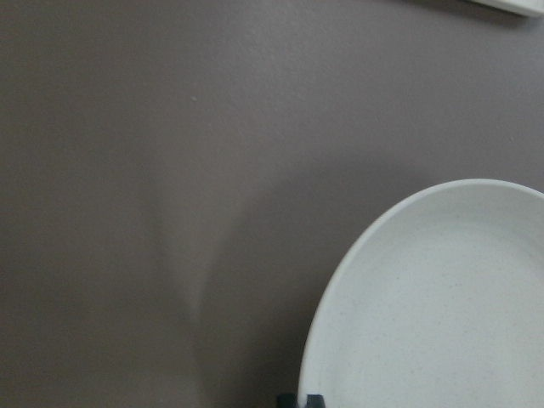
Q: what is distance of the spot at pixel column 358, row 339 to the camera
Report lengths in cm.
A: 18.3 cm.
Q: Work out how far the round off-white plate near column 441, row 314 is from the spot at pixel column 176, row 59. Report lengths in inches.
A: 7.4 in.
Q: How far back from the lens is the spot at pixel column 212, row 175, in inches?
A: 7.9 in.
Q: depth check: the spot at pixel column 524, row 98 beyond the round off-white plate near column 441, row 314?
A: Yes.
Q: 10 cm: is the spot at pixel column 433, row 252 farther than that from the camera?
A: Yes.
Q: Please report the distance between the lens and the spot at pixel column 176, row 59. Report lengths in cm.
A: 20.5 cm.
